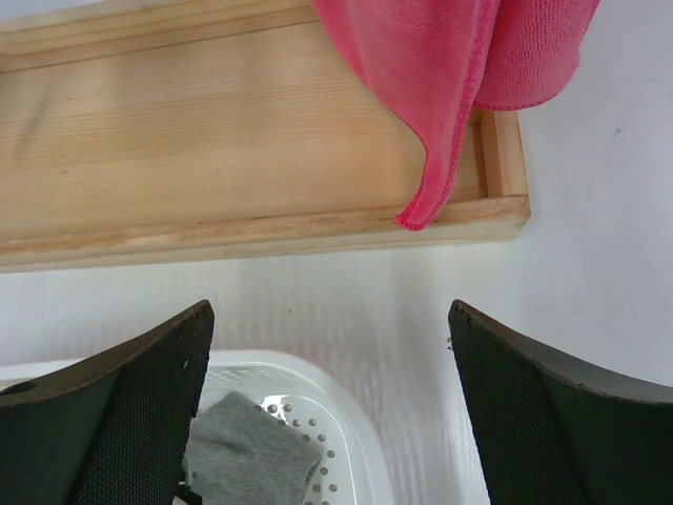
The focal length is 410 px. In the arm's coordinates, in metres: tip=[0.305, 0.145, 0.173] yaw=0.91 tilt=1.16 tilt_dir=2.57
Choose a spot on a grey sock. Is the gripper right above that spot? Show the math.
Grey sock: at (246, 460)
Spot straight below the gripper: (375, 342)
Gap right in the picture: about -0.090 m
Gap up in the picture: about -0.078 m
Picture right, in the arm's axes = (cos(yaw), sin(yaw)) = (cos(0.91), sin(0.91)) = (0.614, 0.790)
Picture up, in the arm's axes = (-sin(yaw), cos(yaw)) = (-0.790, 0.614)
Move = gap right * picture right + gap up * picture up = -0.090 * (0.614, 0.790) + (-0.078) * (-0.790, 0.614) = (0.006, -0.119) m
Goal = tip + move = (0.305, 0.145) + (0.006, -0.119) = (0.311, 0.026) m
Distance to move = sqrt(0.006^2 + (-0.119)^2) = 0.119 m
Lined up (within 0.02 m)? 0.119 >= 0.02, so no
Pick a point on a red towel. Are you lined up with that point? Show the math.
Red towel: at (435, 58)
Spot straight below the gripper: (375, 342)
Gap right in the picture: about 0.048 m
Gap up in the picture: about 0.129 m
Picture right, in the arm's axes = (cos(yaw), sin(yaw)) = (cos(0.91), sin(0.91)) = (0.614, 0.790)
Picture up, in the arm's axes = (-sin(yaw), cos(yaw)) = (-0.790, 0.614)
Move = gap right * picture right + gap up * picture up = 0.048 * (0.614, 0.790) + 0.129 * (-0.790, 0.614) = (-0.072, 0.117) m
Goal = tip + move = (0.305, 0.145) + (-0.072, 0.117) = (0.233, 0.262) m
Distance to move = sqrt((-0.072)^2 + 0.117^2) = 0.137 m
Lined up (within 0.02 m)? 0.137 >= 0.02, so no
